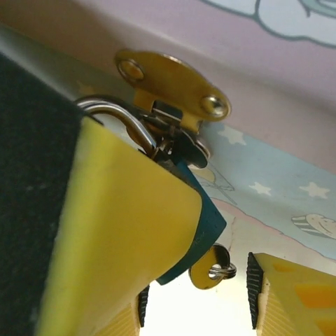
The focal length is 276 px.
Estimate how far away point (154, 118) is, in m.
0.064
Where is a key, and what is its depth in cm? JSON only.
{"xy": [206, 272], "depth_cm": 8.1}
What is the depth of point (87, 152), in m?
0.033
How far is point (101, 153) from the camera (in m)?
0.034
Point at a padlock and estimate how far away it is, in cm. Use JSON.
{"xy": [206, 227], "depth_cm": 7.1}
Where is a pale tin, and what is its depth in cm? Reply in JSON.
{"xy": [308, 189], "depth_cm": 7.4}
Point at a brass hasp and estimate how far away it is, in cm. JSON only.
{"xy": [171, 84], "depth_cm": 5.4}
